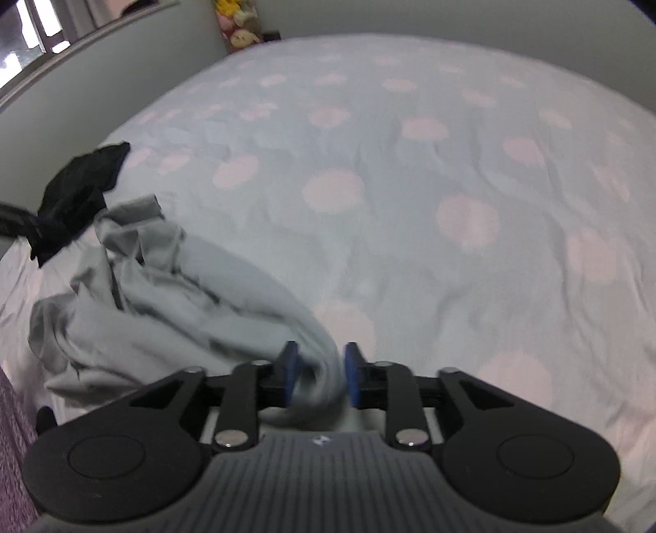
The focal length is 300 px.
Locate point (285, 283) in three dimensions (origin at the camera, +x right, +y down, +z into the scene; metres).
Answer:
(-0.033, 0.007, 0.272)

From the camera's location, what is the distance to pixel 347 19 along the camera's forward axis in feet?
4.348

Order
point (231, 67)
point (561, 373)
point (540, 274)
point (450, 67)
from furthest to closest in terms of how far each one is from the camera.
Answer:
1. point (231, 67)
2. point (450, 67)
3. point (540, 274)
4. point (561, 373)

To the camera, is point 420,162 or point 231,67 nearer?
point 420,162

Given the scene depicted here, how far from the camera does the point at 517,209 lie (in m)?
0.274

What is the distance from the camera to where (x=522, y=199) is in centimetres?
28.2

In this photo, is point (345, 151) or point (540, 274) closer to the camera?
point (540, 274)

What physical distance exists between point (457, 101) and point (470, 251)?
340 millimetres

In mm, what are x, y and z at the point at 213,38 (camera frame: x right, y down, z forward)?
(-738, -1606, 1523)

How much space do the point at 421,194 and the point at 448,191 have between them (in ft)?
0.102

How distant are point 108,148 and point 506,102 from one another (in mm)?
849

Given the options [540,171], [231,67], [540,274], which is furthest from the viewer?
[231,67]

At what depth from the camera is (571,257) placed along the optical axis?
0.229 meters

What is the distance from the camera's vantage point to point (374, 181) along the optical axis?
33.0 centimetres

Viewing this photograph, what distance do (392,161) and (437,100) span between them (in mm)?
214

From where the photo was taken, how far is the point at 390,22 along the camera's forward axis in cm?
123.8

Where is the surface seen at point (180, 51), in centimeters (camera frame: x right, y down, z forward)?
(-88.6, -139.7, 137.9)

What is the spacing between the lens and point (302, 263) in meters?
0.283

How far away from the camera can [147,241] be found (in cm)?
23.8

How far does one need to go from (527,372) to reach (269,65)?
89.9cm

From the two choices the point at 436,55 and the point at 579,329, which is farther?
the point at 436,55

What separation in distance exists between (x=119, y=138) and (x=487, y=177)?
0.861m

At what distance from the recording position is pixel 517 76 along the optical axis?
500mm
